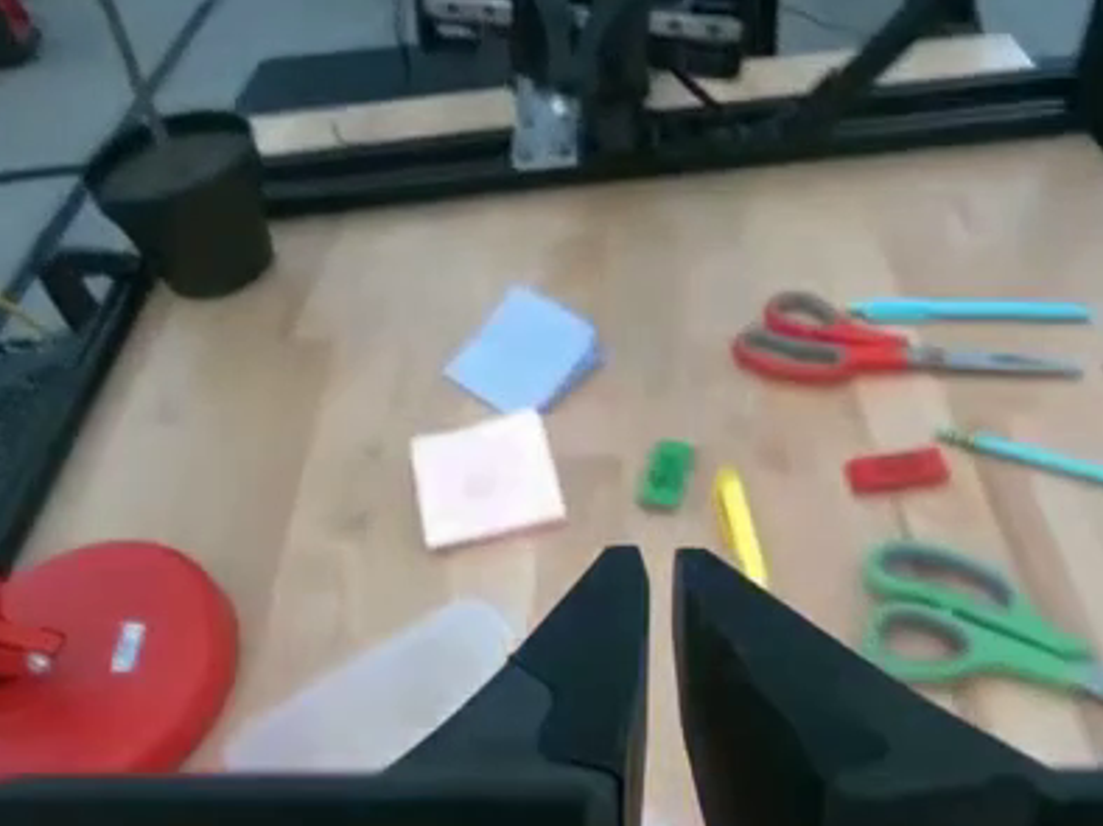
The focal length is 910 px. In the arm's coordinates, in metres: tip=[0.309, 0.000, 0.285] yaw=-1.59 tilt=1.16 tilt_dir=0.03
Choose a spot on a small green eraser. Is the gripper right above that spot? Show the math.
Small green eraser: pixel (673, 455)
Going straight down, the gripper lands: below the picture
Gap right in the picture ~ 0.009 m
Gap up in the picture ~ 0.290 m
Picture right, in the arm's axes = (cos(yaw), sin(yaw)) = (cos(-1.59), sin(-1.59)) = (-0.019, -1.000)
Picture up, in the arm's axes = (-sin(yaw), cos(yaw)) = (1.000, -0.019)
Move = gap right * picture right + gap up * picture up = 0.009 * (-0.019, -1.000) + 0.290 * (1.000, -0.019) = (0.290, -0.015) m
New position = tip + move = (0.309, 0.000) + (0.290, -0.015) = (0.599, -0.015) m
Length of the move = sqrt(0.290**2 + (-0.015)**2) = 0.290 m
Lined up (within 0.02 m)? 0.290 >= 0.02, so no
